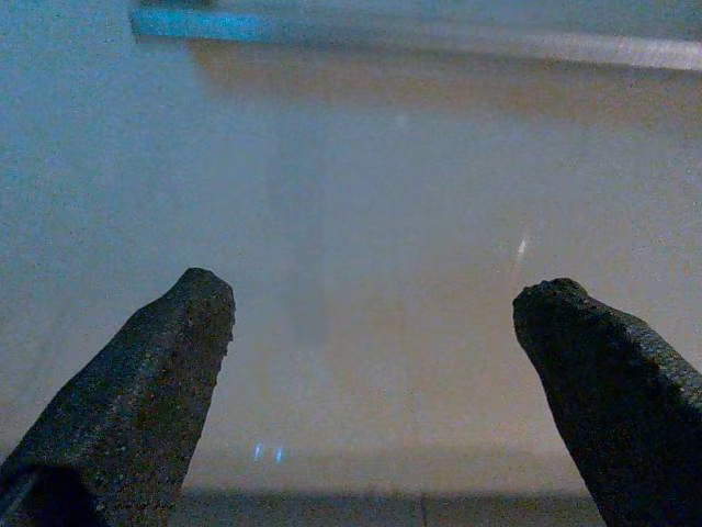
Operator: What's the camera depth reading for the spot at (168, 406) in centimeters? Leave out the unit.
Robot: 7.0
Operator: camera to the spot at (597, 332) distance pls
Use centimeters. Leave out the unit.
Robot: 7.7
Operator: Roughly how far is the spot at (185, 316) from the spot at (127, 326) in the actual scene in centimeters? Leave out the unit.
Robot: 1.0
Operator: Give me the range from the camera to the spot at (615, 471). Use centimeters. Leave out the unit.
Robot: 7.1
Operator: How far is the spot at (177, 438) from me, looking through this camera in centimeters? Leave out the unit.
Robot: 7.3
